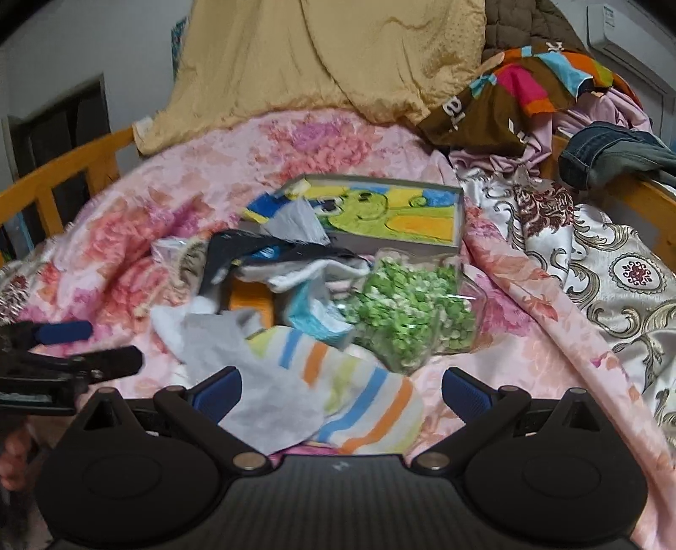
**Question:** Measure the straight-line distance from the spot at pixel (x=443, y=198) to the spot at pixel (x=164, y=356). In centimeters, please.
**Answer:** About 54.9 cm apart.

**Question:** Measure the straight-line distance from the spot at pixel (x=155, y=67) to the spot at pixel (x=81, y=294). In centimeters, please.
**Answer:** About 147.0 cm apart.

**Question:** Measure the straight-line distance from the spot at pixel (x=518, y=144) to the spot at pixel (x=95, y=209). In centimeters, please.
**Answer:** About 84.4 cm apart.

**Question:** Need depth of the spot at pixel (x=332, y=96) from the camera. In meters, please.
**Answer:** Around 0.826 m.

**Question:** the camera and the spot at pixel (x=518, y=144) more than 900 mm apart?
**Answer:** No

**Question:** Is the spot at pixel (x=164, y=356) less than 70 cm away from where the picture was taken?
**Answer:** Yes

